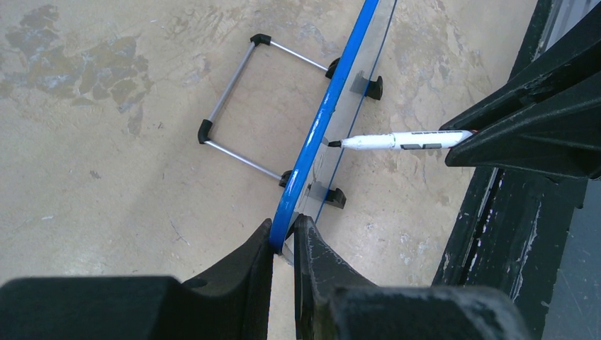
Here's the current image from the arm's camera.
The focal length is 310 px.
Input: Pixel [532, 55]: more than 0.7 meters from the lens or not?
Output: No
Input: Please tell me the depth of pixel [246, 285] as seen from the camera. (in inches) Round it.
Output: About 3 inches from the camera.
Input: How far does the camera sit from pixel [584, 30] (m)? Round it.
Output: Somewhere near 0.15 meters.
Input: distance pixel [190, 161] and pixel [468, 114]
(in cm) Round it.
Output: roughly 26 centimeters
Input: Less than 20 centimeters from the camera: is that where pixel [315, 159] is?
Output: Yes
